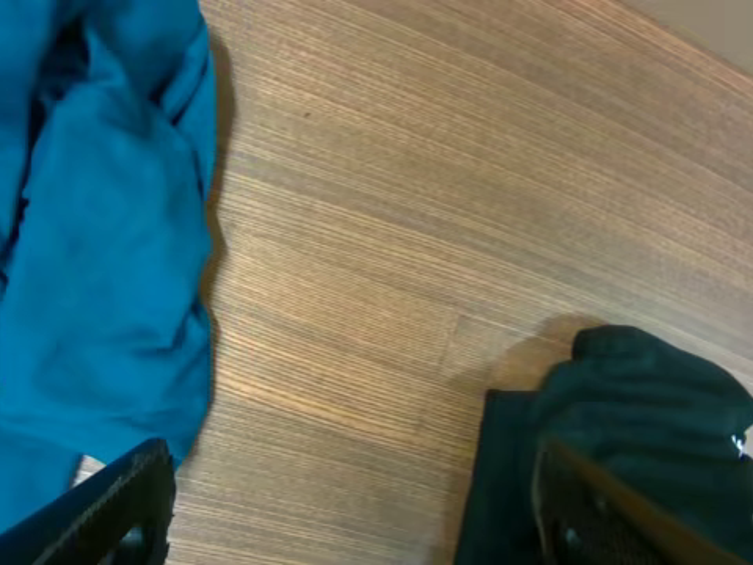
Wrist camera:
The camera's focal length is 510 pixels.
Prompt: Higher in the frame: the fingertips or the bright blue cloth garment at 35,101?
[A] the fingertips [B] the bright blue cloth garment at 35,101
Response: B

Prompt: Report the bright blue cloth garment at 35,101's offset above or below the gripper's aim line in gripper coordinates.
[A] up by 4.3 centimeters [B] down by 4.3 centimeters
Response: A

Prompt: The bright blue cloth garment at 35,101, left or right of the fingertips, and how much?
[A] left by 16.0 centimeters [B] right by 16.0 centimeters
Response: A

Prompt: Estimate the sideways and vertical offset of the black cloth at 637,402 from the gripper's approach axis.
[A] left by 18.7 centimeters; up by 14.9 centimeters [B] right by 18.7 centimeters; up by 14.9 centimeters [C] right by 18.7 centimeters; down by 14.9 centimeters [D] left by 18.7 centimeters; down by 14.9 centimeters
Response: C

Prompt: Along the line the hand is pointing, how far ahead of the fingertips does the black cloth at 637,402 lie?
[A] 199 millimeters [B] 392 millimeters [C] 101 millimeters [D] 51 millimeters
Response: A

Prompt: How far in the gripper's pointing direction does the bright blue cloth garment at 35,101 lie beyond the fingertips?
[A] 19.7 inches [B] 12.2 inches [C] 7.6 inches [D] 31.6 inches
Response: C

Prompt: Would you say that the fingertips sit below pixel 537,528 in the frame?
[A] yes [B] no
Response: B

